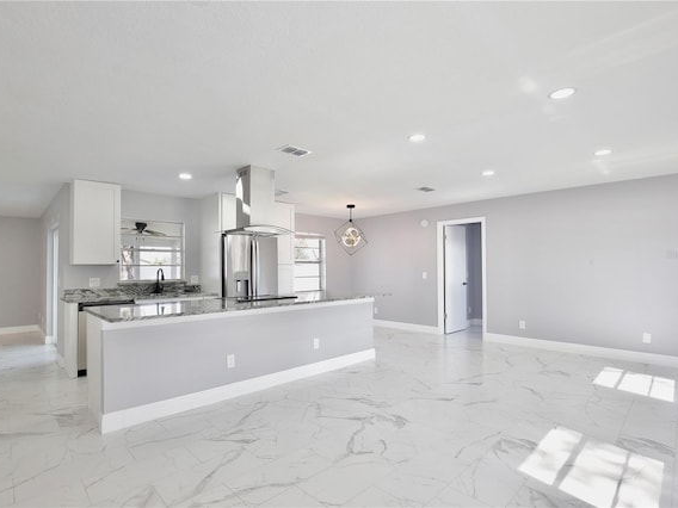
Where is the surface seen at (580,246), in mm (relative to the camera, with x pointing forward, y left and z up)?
(5369, -3404, 110)

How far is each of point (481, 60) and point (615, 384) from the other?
377 cm

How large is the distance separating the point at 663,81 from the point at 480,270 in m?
6.14

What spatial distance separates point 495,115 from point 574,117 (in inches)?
24.9

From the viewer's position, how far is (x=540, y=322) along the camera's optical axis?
5736 mm

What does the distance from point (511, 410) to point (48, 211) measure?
768 centimetres

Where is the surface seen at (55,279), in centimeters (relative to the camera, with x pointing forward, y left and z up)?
(613, 481, -43)

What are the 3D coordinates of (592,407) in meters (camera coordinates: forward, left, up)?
(3.38, -2.24, -1.36)

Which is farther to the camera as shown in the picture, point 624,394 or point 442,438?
point 624,394

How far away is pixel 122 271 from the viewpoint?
515 centimetres

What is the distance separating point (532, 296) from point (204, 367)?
4.88 metres

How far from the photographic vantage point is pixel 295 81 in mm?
2203

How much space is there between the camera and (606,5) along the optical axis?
1.64 m

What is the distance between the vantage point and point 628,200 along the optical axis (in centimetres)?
501

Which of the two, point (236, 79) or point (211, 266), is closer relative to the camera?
point (236, 79)

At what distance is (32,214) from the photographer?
7145mm

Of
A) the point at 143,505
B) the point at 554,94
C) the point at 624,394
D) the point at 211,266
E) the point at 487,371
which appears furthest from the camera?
the point at 211,266

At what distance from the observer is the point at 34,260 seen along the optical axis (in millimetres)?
7545

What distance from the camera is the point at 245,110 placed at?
102 inches

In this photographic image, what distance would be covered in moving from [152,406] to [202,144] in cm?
230

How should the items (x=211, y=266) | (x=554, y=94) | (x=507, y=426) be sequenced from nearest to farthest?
(x=554, y=94), (x=507, y=426), (x=211, y=266)

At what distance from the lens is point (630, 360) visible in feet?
16.2

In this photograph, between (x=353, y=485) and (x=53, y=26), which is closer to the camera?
(x=53, y=26)
